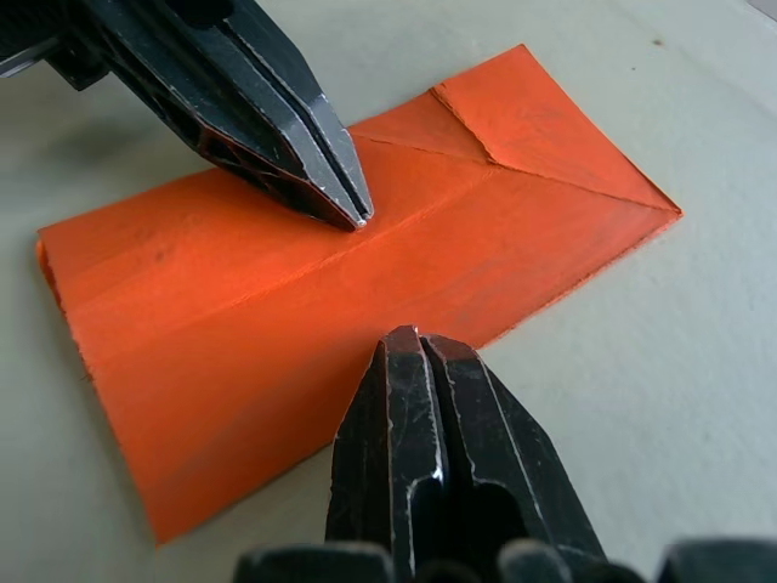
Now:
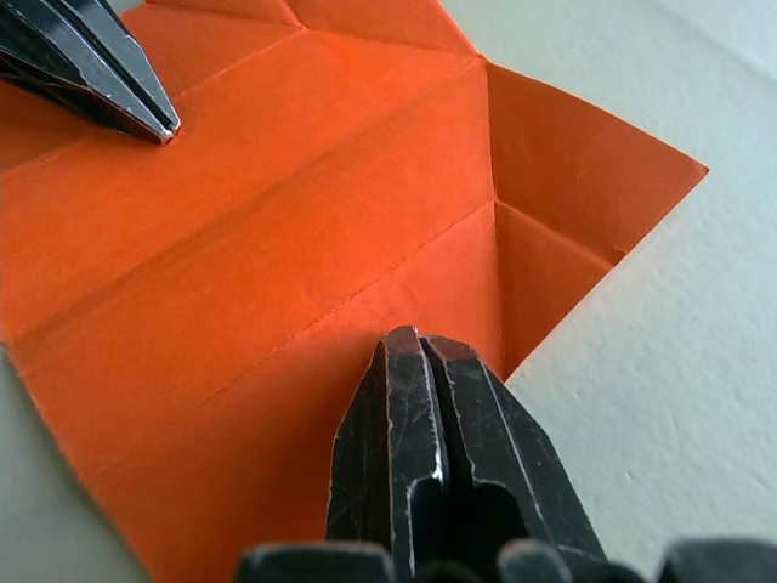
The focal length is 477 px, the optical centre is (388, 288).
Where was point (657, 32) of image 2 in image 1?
out of view
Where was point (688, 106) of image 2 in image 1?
out of view
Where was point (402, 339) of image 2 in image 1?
on the gripper
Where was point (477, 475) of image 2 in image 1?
on the gripper
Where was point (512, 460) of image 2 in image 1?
on the gripper
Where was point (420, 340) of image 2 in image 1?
on the gripper
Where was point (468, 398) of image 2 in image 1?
on the gripper
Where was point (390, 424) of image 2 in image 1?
on the gripper
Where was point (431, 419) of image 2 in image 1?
on the gripper
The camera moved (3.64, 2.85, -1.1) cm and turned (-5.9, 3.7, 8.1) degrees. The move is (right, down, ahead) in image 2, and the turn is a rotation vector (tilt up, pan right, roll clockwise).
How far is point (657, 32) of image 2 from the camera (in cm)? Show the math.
Same point in image 1: out of view, so can't triangulate
Depth by eye ≈ 15.8 cm
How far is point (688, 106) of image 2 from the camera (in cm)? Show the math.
Same point in image 1: out of view, so can't triangulate
Depth by eye ≈ 14.3 cm
